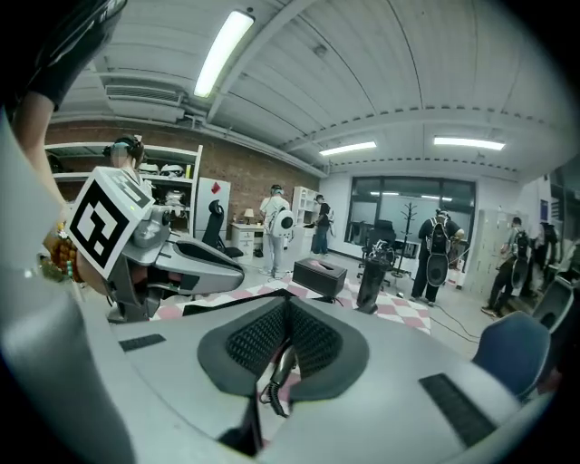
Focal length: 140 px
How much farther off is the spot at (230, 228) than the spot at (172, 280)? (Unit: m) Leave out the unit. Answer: 2.90
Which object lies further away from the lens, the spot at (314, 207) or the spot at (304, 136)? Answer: spot at (314, 207)
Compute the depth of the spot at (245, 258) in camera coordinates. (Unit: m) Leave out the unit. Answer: 2.80
